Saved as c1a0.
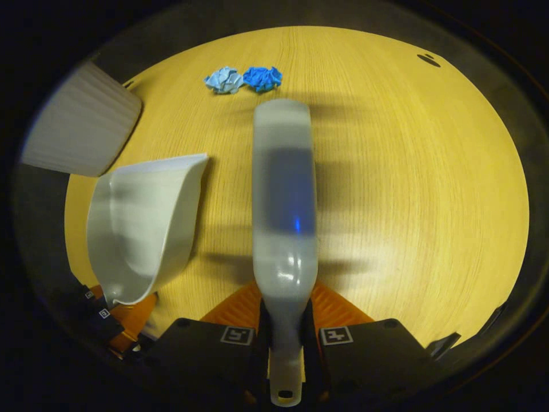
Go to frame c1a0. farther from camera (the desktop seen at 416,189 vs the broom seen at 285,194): the desktop
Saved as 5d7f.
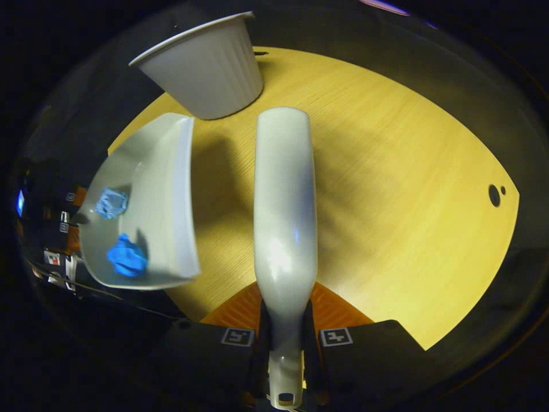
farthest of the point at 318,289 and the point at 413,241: the point at 413,241
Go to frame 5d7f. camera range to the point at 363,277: 8 inches
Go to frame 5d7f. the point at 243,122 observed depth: 9 inches
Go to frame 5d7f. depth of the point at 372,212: 8 inches
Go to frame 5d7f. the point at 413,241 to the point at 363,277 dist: 4 inches
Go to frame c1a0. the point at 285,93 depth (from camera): 7 inches
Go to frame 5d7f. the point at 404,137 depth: 8 inches
